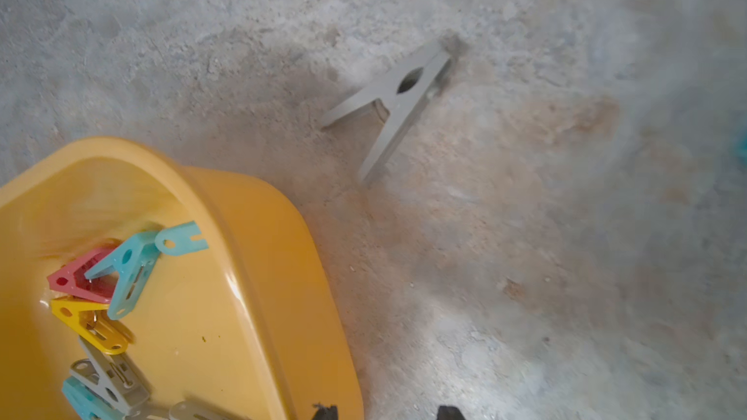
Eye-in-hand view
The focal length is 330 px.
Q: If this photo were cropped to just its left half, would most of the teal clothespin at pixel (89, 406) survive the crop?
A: yes
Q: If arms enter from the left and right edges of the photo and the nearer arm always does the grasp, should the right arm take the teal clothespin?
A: no
